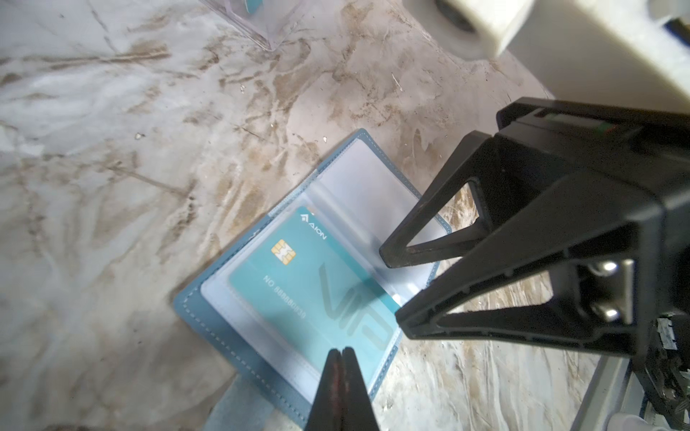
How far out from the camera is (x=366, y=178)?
16.6 centimetres

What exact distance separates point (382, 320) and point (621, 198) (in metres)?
0.107

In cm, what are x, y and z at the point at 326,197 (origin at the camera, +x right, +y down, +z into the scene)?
(-0.9, -1.6, 14.8)

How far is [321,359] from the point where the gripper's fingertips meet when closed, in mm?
29

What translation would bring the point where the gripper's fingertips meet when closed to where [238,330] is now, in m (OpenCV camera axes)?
(-0.045, -0.007, 0.015)

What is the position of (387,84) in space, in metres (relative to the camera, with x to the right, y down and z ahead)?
(0.043, -0.120, 0.220)

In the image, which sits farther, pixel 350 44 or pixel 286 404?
pixel 350 44

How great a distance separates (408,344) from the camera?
150 millimetres

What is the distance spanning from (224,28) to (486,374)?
0.283 metres

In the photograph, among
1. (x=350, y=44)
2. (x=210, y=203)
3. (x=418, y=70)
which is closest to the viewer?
(x=210, y=203)

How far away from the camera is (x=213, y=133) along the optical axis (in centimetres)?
13.7

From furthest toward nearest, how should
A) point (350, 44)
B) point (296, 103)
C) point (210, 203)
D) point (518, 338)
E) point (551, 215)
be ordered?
point (350, 44) > point (296, 103) > point (210, 203) > point (518, 338) > point (551, 215)

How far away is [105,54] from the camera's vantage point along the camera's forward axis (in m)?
0.125

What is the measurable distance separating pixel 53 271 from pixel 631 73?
20.0 cm

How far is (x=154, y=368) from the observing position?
0.098 m

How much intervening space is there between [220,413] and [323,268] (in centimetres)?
7.3

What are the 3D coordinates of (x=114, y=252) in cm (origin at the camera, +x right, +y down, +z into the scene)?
(-9.6, 1.0, 10.3)

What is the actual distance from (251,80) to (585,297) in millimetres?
195

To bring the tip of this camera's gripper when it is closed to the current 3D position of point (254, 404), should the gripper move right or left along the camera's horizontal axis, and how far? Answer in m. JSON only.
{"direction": "left", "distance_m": 0.037}

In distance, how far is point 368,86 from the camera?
0.207 m

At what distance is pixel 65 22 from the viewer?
0.397 feet

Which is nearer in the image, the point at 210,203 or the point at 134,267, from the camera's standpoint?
the point at 134,267

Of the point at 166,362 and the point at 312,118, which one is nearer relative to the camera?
the point at 166,362

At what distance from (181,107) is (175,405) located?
0.135 meters

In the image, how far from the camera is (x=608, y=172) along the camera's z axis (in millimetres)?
68

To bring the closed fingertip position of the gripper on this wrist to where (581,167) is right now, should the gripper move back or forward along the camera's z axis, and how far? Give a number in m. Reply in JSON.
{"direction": "back", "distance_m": 0.020}

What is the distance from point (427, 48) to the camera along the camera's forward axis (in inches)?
10.63
